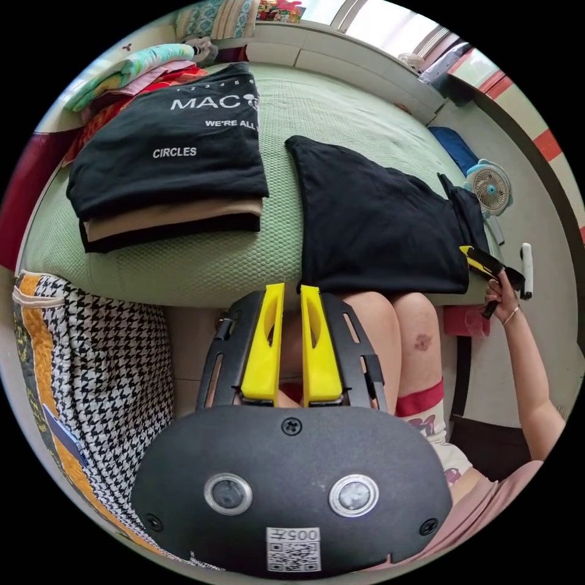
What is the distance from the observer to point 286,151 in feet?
0.838

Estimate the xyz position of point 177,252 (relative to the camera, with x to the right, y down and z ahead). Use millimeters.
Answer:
(-163, -61, 200)

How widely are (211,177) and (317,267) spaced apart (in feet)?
0.609

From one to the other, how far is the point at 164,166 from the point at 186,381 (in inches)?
27.17

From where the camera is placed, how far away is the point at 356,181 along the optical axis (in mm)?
277

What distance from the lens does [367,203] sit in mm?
273

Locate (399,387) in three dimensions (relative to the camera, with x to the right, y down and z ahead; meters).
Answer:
(0.189, 0.164, 0.245)

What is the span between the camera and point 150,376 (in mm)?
348

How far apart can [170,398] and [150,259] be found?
1.783 ft

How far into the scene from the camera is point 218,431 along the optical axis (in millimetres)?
42

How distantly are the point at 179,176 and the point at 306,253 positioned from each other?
0.643 ft

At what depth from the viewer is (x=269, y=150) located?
0.248 m

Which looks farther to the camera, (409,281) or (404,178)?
(404,178)

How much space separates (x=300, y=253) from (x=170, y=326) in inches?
23.86

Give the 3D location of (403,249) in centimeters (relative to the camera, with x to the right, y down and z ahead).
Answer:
(20.8, -8.9, 27.8)

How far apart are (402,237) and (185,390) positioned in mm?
839

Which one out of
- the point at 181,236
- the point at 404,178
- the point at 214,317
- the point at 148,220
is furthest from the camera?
the point at 214,317

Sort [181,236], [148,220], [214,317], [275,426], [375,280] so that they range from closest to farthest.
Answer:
1. [275,426]
2. [148,220]
3. [181,236]
4. [375,280]
5. [214,317]

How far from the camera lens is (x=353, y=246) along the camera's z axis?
25.5 centimetres

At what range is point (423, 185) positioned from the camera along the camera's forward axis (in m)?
0.341

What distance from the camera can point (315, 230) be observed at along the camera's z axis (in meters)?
0.242

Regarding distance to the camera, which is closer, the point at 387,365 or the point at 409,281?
the point at 387,365

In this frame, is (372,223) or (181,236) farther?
(372,223)
